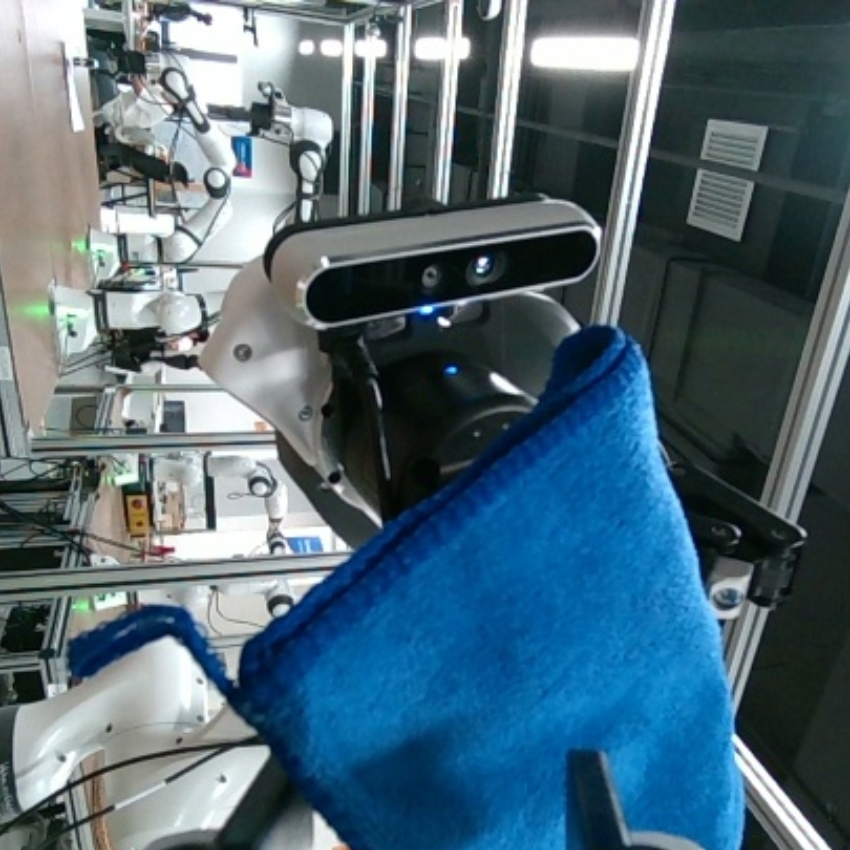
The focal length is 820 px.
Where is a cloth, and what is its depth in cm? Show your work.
Location: (521, 624)
Endpoints: (338, 835), (698, 573)
Apparent span = sqrt((698 - 338)^2 + (835 - 573)^2) = 445 px
Real span: about 9.1 cm
Distance = focal length * real span / apparent span = 820 * 9.1 / 445 = 16.8 cm
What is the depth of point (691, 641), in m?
0.181
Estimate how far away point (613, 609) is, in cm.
16.8
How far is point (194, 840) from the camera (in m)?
0.123
